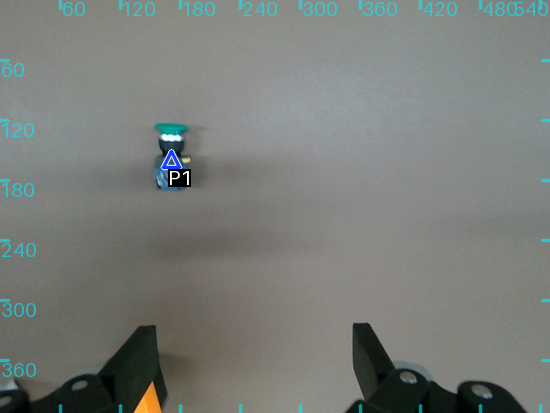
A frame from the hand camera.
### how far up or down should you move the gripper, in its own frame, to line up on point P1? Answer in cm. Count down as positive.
-9.0

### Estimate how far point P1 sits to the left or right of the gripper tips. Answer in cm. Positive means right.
-11.4

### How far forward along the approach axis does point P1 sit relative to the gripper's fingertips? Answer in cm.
25.0

